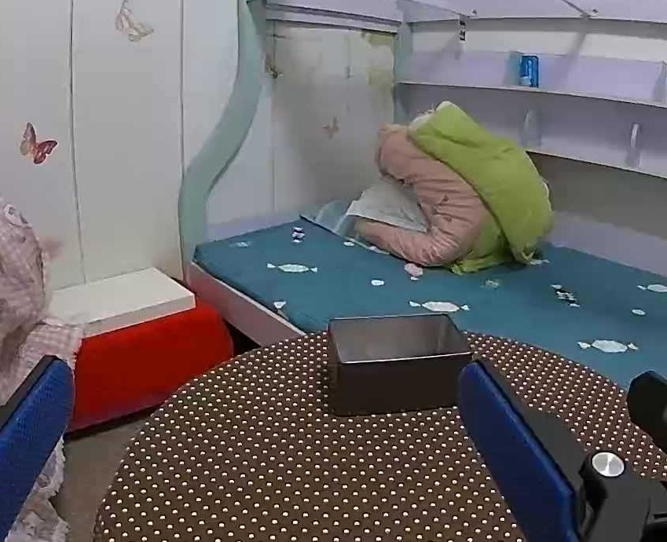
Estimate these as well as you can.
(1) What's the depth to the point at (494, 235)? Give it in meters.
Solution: 1.578m
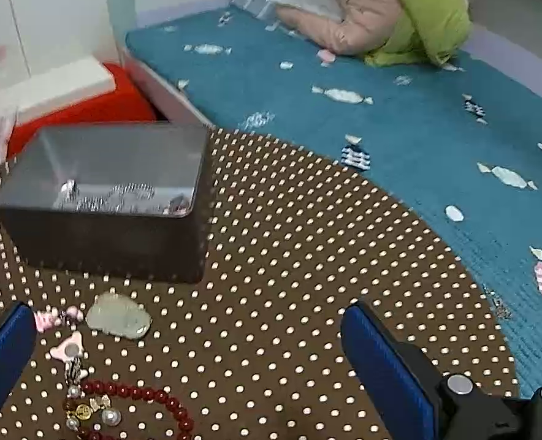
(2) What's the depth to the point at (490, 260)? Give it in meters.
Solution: 0.632m
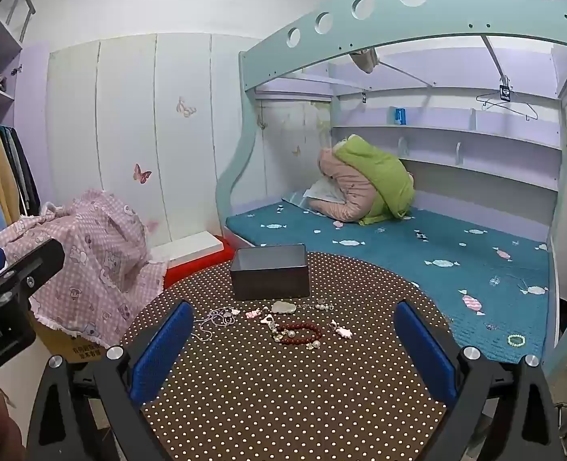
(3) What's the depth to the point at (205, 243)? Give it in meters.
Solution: 1.513m
